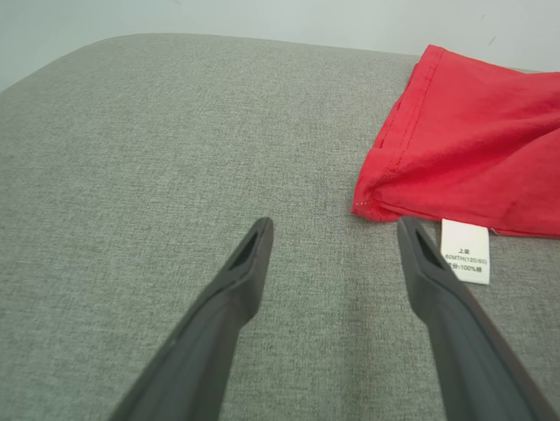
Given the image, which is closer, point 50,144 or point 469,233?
point 469,233

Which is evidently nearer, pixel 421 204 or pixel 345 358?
pixel 345 358

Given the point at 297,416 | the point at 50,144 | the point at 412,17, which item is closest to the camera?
the point at 297,416

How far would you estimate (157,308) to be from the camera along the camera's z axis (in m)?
0.15

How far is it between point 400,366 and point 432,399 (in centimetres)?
1.7

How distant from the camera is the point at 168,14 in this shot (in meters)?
0.56

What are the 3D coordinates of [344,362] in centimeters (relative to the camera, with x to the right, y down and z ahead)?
(2.7, 6.6, 13.5)

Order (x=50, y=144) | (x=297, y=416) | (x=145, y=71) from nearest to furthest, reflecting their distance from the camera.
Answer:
(x=297, y=416) < (x=50, y=144) < (x=145, y=71)

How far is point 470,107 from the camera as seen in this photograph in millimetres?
226

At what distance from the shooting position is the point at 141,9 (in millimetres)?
563

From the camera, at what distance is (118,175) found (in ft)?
0.67

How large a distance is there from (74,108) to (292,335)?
243 millimetres

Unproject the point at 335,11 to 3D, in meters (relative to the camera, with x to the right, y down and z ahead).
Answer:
(0.094, -0.344, 0.516)

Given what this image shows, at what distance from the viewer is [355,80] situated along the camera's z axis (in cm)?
28.6

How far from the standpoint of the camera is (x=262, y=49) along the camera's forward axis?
0.35 meters

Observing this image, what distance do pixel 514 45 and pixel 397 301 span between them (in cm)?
62.3

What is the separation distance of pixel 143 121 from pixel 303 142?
11.8 centimetres

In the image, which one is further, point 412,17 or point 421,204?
point 412,17

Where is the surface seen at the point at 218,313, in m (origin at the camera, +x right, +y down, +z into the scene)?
(-0.014, 0.023, 0.075)

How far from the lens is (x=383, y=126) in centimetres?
22.5

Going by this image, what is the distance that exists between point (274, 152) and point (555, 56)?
0.65 metres

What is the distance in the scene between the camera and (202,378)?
0.07 meters

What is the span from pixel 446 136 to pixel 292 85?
0.467 feet
